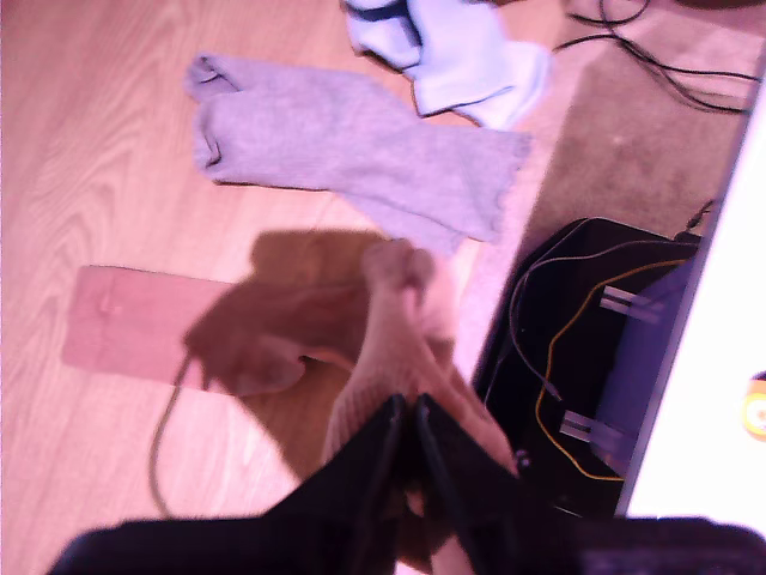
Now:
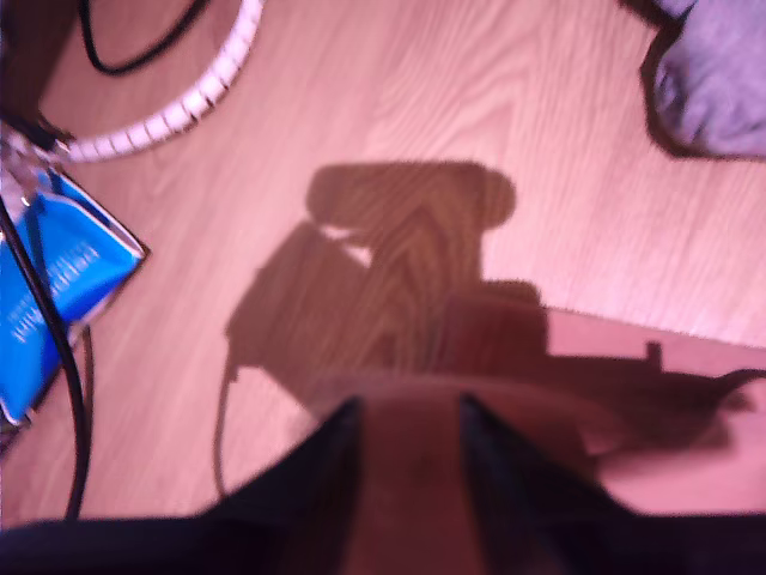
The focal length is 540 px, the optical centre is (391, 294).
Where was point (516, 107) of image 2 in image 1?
[132, 154]
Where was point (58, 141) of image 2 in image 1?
out of view
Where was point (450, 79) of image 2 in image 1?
[93, 136]
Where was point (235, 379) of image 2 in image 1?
out of view
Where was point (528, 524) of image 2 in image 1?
on the gripper
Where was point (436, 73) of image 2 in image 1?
[84, 132]
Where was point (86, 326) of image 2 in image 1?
out of view
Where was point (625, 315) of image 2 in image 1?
[192, 273]
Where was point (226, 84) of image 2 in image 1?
out of view
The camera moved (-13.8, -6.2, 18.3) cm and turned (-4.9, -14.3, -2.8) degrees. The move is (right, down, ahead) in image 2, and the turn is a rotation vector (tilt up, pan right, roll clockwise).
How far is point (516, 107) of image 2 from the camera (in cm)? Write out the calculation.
In image 1: (132, 154)
Lens distortion: small
With the camera's turn undone = (132, 154) rotated by (4.9, 14.3, 2.8) degrees = (286, 108)
Shift in x = 286 - 516 = -230 px
Pixels from centre = 286 - 391 = -105 px
Depth = (focal length * move right - pixels from centre * move ahead) / shift = (540 * (-13.8) - (-105) * 18.3) / (-230) = (-7452 - (-1921.5)) / (-230) = -5530.5 / (-230) = 24.0 cm
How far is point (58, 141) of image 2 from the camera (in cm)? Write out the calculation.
In image 1: out of view, so can't triangulate
Depth by eye ≈ 30.0 cm
